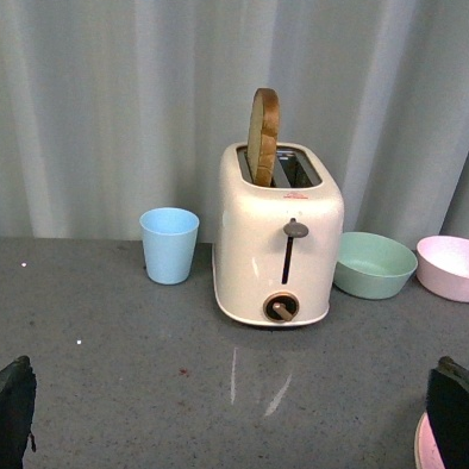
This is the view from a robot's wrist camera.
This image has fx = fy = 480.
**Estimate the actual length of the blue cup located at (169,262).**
10.3 cm.

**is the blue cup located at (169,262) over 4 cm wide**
Yes.

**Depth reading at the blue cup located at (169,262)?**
61.3 cm.

